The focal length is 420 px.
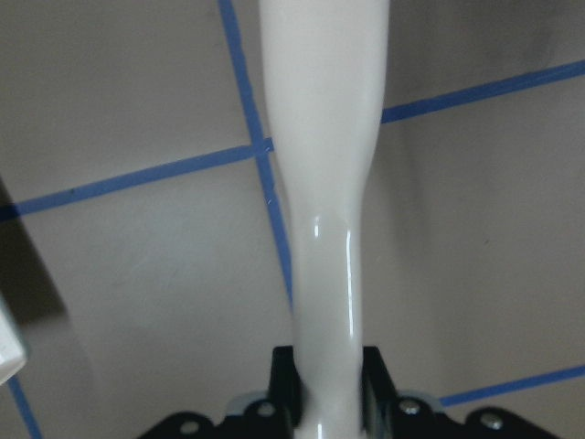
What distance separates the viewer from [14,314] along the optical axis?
323mm

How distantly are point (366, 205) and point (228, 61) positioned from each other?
13.8 centimetres

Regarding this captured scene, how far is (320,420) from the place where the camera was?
0.450ft

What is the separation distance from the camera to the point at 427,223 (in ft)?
1.03

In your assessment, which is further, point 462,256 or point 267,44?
point 462,256

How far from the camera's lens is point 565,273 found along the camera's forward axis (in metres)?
0.33

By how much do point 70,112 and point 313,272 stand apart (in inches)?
9.35

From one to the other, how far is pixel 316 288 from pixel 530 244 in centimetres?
25.2

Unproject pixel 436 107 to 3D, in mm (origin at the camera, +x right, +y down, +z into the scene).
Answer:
(97, -76, 295)

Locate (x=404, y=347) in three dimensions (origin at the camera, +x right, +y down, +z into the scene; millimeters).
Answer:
(85, 105, 339)

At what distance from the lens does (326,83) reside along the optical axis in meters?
0.13

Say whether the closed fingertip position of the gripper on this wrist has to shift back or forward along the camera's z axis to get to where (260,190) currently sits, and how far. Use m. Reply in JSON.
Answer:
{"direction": "forward", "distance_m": 0.145}

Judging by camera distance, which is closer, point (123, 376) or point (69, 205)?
point (69, 205)

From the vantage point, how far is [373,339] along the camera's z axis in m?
0.34

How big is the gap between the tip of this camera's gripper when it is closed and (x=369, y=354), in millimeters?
22

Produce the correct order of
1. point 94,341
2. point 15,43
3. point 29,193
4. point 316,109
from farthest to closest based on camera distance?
point 94,341
point 29,193
point 15,43
point 316,109

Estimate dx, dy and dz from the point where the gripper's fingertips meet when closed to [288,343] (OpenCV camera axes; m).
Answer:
(-0.018, 0.041, 0.176)

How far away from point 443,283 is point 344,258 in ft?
0.72

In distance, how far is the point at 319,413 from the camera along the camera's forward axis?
137mm

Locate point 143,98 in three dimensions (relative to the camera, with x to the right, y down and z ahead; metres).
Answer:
(-0.105, -0.081, 0.287)

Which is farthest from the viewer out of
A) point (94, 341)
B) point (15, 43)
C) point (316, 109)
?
point (94, 341)

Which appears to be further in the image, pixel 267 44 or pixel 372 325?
pixel 372 325

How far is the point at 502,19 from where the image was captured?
0.28 metres

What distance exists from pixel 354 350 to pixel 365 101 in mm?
80

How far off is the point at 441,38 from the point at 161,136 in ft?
0.67

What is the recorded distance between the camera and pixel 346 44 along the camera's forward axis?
12.6 centimetres

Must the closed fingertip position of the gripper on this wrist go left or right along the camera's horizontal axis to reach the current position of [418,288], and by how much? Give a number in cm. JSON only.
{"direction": "right", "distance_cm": 8.2}
